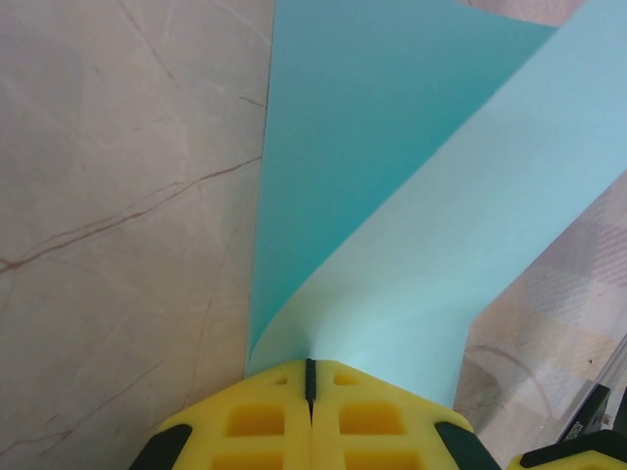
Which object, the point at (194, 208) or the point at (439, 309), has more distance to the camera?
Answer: The point at (439, 309)
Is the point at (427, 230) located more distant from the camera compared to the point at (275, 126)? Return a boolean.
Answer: True
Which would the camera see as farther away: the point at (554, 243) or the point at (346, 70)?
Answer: The point at (554, 243)
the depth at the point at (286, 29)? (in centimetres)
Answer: 6.9cm
